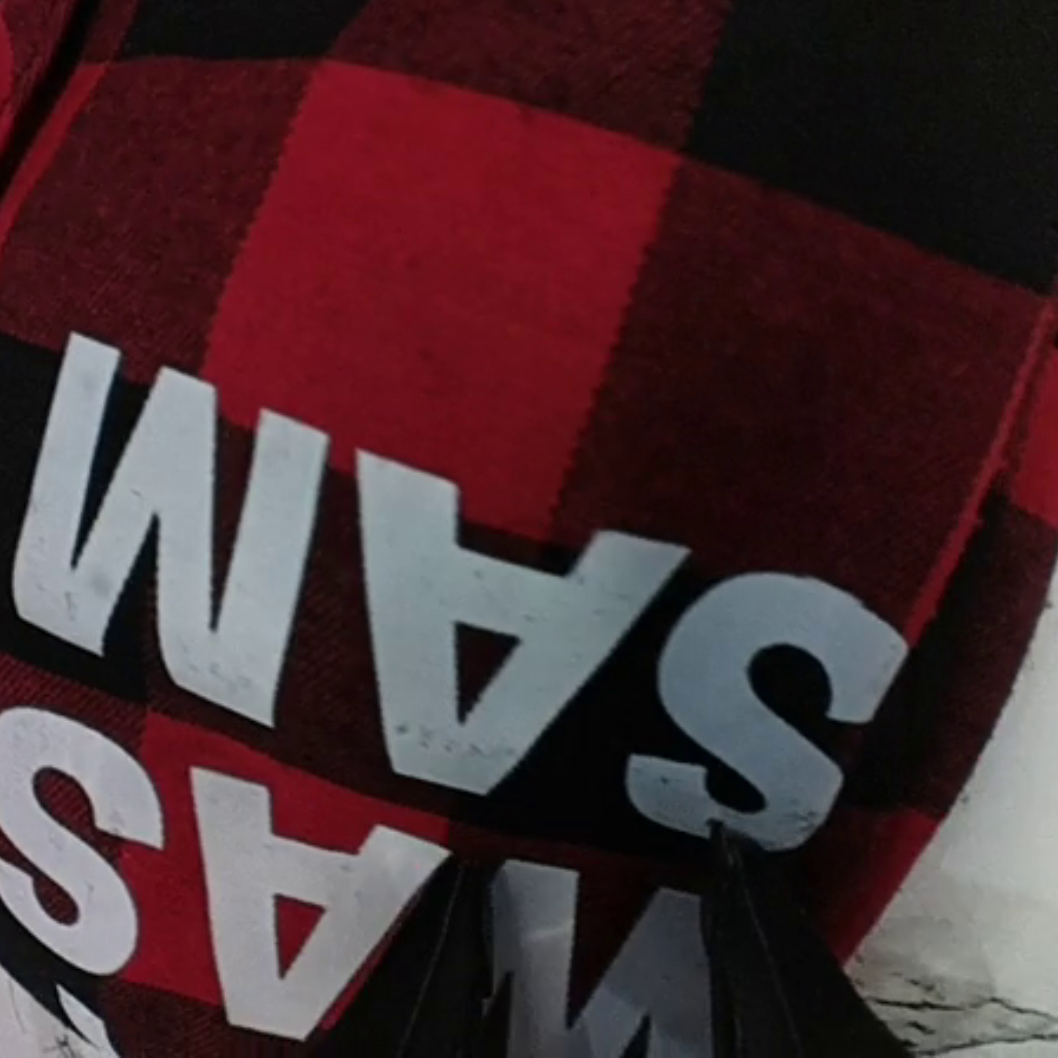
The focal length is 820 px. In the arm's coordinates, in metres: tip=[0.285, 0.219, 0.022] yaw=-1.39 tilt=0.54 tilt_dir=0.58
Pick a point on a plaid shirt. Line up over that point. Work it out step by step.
Plaid shirt: pixel (638, 277)
Spot straight below the gripper: (589, 897)
Offset right in the image ≈ 0.010 m
Offset up in the image ≈ 0.070 m
Image right, in the arm's axes = (cos(yaw), sin(yaw)) = (cos(-1.39), sin(-1.39)) = (0.180, -0.984)
Image up, in the arm's axes = (-sin(yaw), cos(yaw)) = (0.984, 0.180)
Move = offset right × image right + offset up × image up = 0.010 × (0.180, -0.984) + 0.070 × (0.984, 0.180) = (0.071, 0.003) m
New position = tip + move = (0.285, 0.219) + (0.071, 0.003) = (0.356, 0.222) m
Length of the move = √(0.071² + 0.003²) = 0.071 m
Lined up already (within 0.02 m)? 0.071 ≥ 0.02, so no
